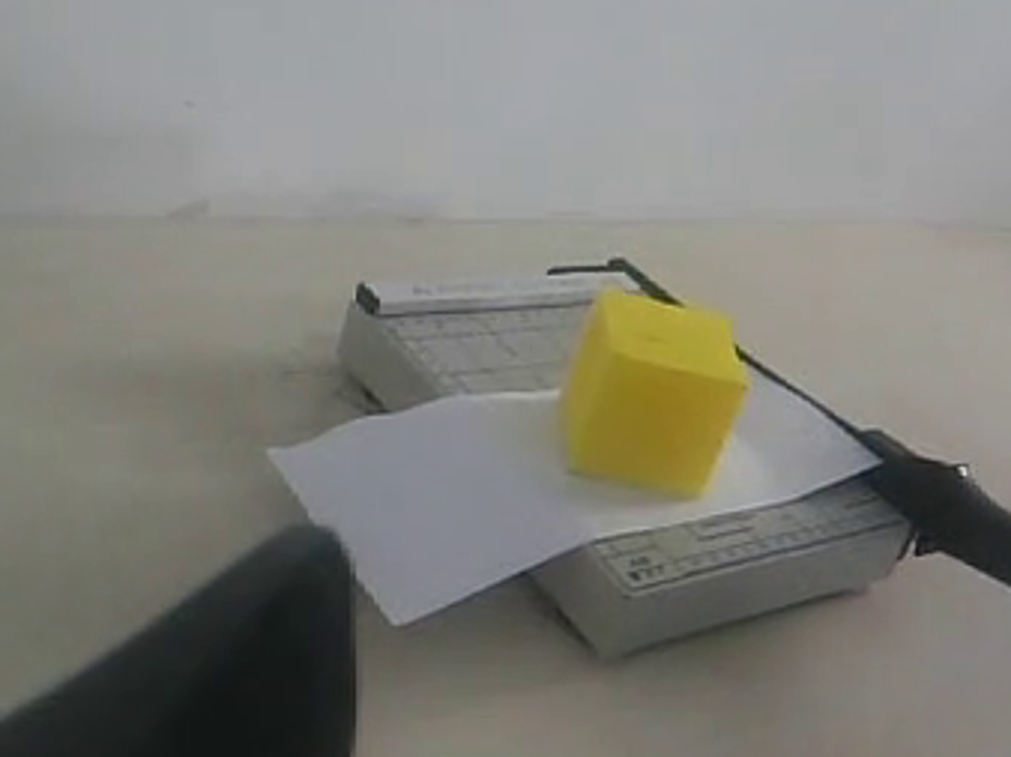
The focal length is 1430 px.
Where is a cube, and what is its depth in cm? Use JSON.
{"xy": [656, 384], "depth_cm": 59.5}
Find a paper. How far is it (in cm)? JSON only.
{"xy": [450, 495], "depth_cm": 57.5}
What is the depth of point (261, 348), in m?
0.681
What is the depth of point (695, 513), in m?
0.615
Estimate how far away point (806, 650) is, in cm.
62.0
